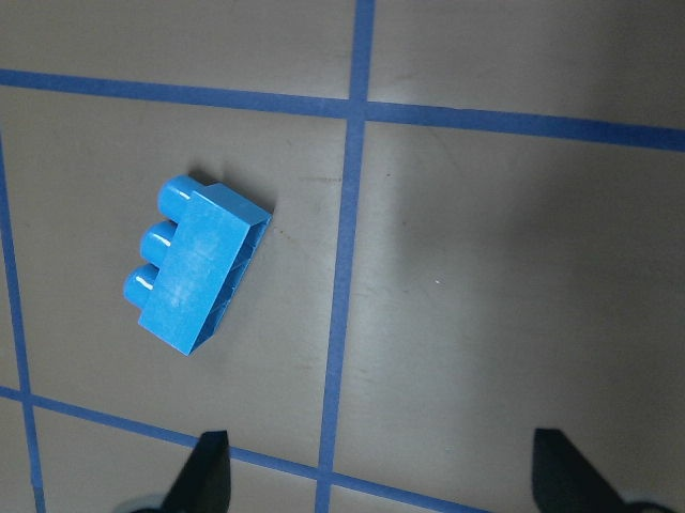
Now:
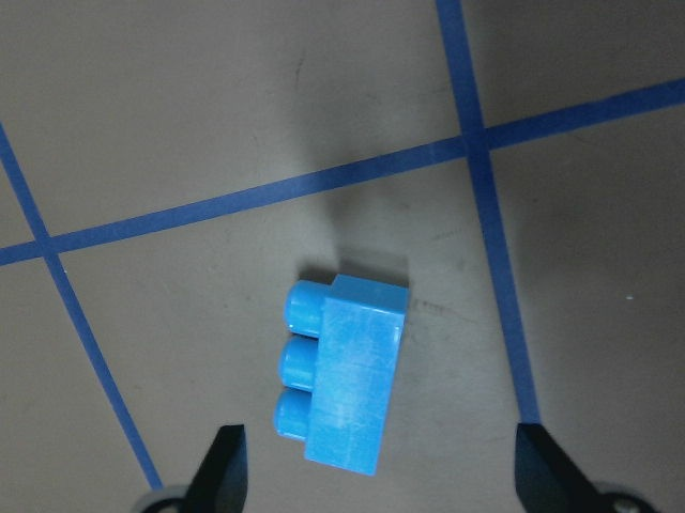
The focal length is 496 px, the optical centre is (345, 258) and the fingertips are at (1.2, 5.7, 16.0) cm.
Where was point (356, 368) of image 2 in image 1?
[199, 258]
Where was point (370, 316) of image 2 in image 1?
[222, 217]
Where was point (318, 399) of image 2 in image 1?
[162, 275]
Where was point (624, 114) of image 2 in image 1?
[474, 128]
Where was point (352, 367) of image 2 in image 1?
[197, 256]
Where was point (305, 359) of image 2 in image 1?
[163, 239]
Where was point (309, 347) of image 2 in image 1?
[171, 232]
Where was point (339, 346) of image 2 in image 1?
[192, 236]
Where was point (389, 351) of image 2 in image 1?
[230, 253]
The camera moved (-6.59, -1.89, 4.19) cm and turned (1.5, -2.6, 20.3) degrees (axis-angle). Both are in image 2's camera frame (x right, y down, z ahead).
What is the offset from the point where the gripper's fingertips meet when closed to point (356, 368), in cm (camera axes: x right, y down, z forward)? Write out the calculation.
In image 1: (199, 258)
Lens distortion: small
With the camera's turn undone = (199, 258) rotated by (-1.5, 2.6, -20.3) degrees = (234, 317)
Disparity in x = 234 − 356 = -122 px
Pixels from centre = 234 − 345 = -111 px
Depth = (focal length × move right − pixels from centre × move ahead) ÷ disparity = (496 × (-6.59) − (-111) × 4.19) ÷ (-122) = (-3268.64 − (-465.09)) ÷ (-122) = -2803.55 ÷ (-122) = 23.0 cm
Right of the camera = (x − centre x) × depth ÷ focal length = (356 − 345) × 23.0 ÷ 496 = 0.5 cm
Down from the camera = (y − centre y) × depth ÷ focal length = (368 − 258) × 23.0 ÷ 496 = 5.1 cm
Offset = (right, down, depth) − fingertips = (0.5, 5.1, 23.0) − (1.2, 5.7, 16.0) = (-0.7, -0.6, 7.0) cm
If I closed now, would that point be between the fingertips? no
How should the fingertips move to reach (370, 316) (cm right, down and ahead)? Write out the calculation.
In image 1: (222, 217)
Lens distortion: small
With the camera's turn undone = (222, 217) rotated by (-1.5, 2.6, -20.3) degrees = (241, 271)
Disparity in x = 241 − 370 = -129 px
Pixels from centre = 241 − 345 = -104 px
Depth = (focal length × move right − pixels from centre × move ahead) ÷ disparity = (496 × (-6.59) − (-104) × 4.19) ÷ (-129) = (-3268.64 − (-435.76)) ÷ (-129) = -2832.88 ÷ (-129) = 22.0 cm
Right of the camera = (x − centre x) × depth ÷ focal length = (370 − 345) × 22.0 ÷ 496 = 1.1 cm
Down from the camera = (y − centre y) × depth ÷ focal length = (316 − 258) × 22.0 ÷ 496 = 2.6 cm
Offset = (right, down, depth) − fingertips = (1.1, 2.6, 22.0) − (1.2, 5.7, 16.0) = (-0.1, -3.1, 6.0) cm
If I closed now, would that point be between the fingertips? no
